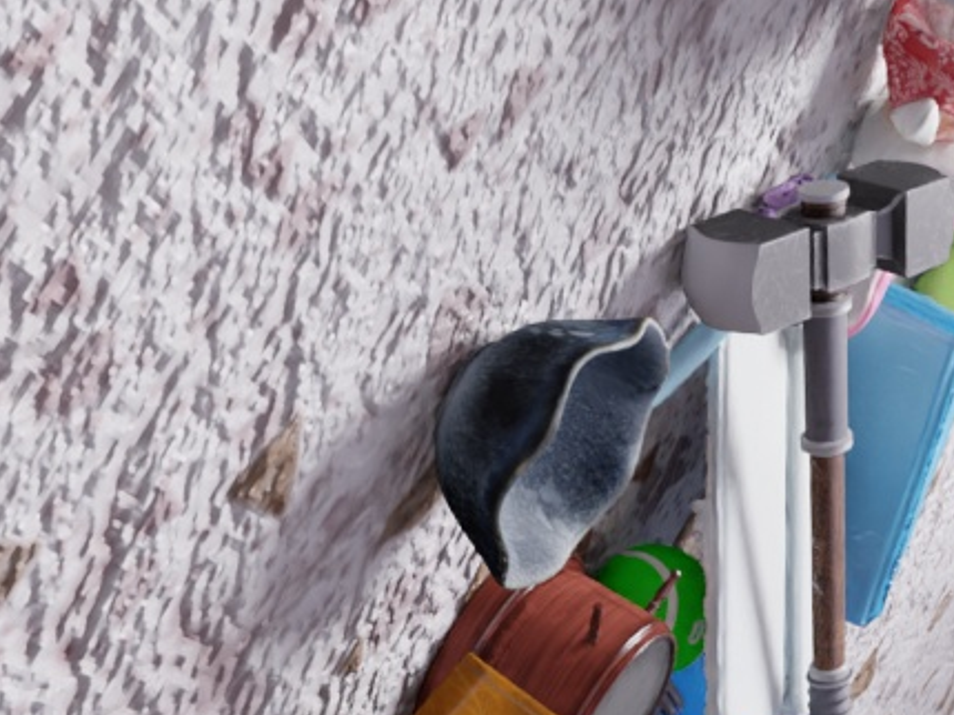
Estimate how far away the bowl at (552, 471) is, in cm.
75.1
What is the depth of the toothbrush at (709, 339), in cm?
93.5
